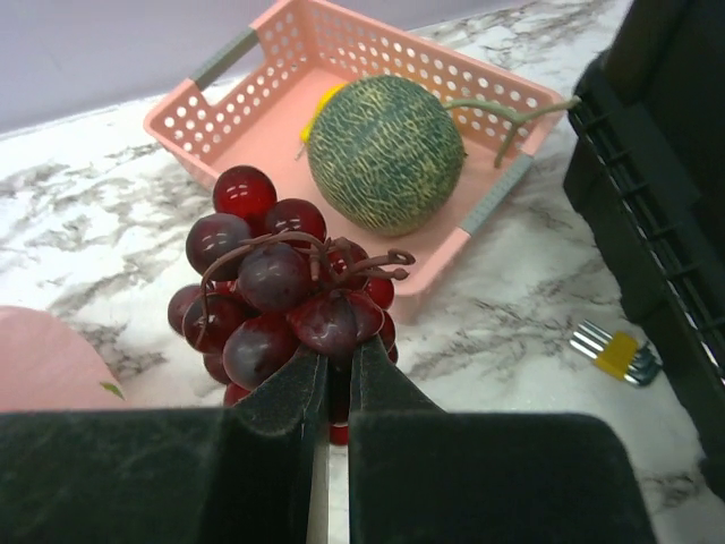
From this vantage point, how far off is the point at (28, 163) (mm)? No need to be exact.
500
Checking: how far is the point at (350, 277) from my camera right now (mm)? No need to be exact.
126
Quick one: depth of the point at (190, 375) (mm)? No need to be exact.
363
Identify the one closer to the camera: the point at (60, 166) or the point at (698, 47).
point at (698, 47)
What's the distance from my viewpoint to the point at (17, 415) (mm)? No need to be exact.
35
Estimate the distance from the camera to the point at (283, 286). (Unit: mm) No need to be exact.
115
